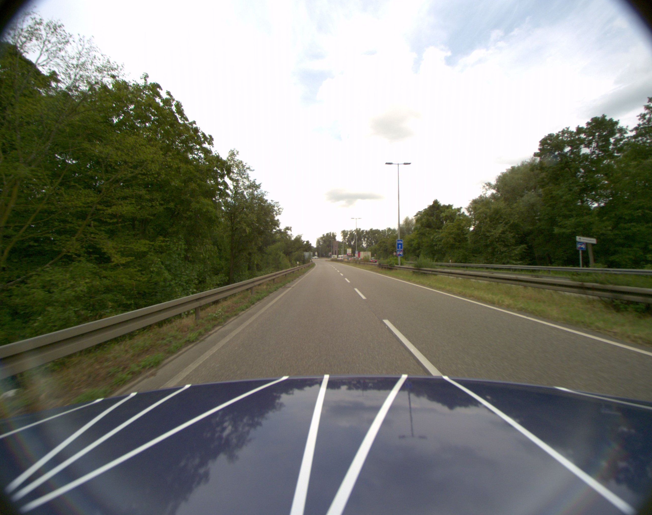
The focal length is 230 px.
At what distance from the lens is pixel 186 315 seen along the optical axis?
4.86 meters

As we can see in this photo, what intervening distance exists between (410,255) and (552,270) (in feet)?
128

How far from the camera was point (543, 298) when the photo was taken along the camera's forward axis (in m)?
6.68

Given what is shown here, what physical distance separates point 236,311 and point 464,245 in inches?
1687

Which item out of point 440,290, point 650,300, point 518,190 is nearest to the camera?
point 650,300

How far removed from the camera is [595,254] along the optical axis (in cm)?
2713

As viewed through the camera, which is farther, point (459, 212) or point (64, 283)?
point (459, 212)

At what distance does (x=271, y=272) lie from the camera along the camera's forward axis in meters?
25.2

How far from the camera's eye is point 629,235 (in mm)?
21122

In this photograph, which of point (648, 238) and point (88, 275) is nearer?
point (88, 275)

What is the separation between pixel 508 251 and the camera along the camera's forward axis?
2967 centimetres

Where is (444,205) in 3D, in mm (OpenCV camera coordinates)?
(25924, -11319, 50417)

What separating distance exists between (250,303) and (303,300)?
6.74 feet

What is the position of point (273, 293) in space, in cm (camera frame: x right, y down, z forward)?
(-246, 172, 1086)

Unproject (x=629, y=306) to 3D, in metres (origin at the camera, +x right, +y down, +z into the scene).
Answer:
(6.21, 1.01, 4.68)

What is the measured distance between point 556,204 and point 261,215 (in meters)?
35.4

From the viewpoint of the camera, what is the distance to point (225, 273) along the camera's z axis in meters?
18.1

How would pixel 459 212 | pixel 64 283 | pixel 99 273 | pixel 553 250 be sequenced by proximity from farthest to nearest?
pixel 459 212, pixel 553 250, pixel 99 273, pixel 64 283

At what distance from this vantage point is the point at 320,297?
9756 mm

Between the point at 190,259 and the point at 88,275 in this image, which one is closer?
the point at 88,275

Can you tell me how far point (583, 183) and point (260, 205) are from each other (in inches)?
1219

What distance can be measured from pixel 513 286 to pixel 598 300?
2377mm

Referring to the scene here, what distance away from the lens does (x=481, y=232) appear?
31771 mm
